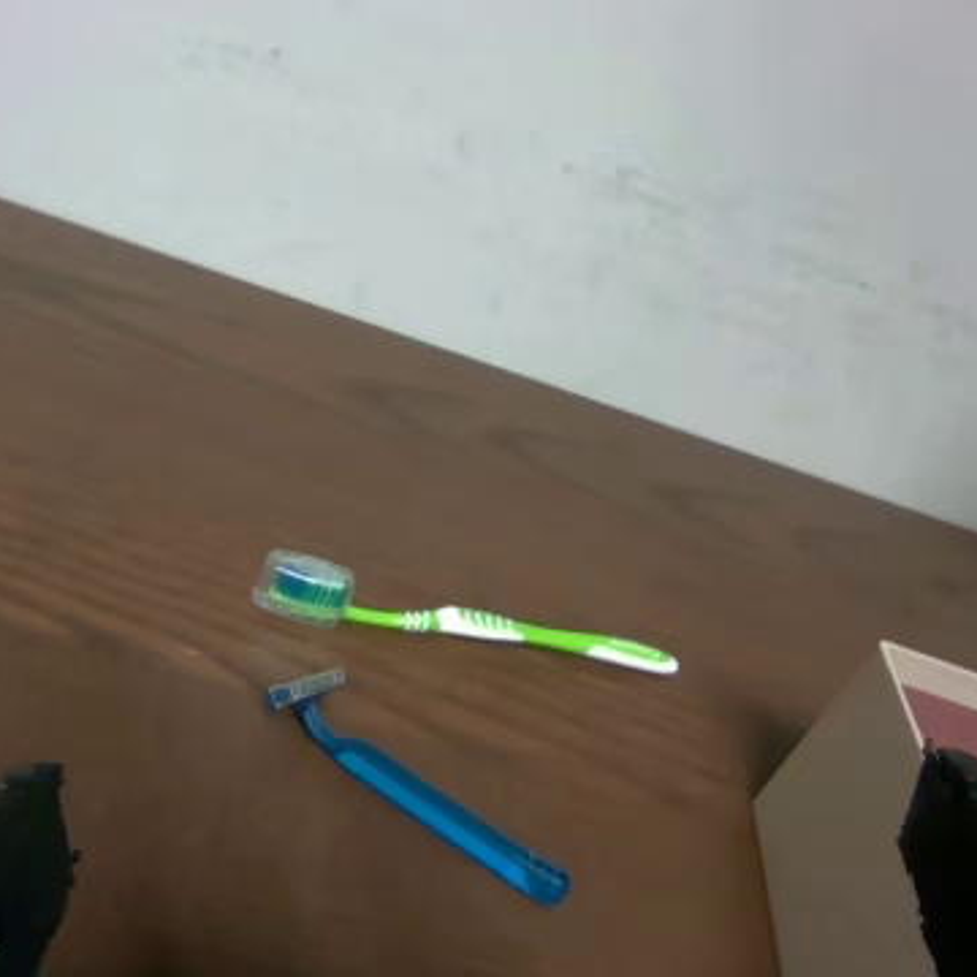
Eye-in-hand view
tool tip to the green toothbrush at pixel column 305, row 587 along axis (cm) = 21.9
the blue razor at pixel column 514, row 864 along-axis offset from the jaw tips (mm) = 129
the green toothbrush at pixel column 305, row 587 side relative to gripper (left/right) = left
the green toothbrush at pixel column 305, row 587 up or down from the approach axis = down
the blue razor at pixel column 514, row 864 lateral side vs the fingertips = right
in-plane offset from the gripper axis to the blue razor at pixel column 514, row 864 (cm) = 1.4 to the right, 15.8 down
